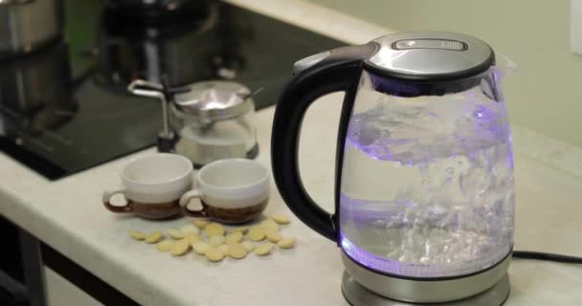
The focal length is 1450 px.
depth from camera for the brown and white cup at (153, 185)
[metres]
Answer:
around 1.491 metres
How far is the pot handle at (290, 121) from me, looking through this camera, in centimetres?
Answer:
around 134.7 centimetres
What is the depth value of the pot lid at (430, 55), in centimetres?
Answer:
around 129.5 centimetres
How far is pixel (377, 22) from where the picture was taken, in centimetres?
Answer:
around 200.2 centimetres
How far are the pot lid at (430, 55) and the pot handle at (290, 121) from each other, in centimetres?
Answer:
around 14.7 centimetres
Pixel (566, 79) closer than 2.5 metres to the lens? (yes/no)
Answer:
yes
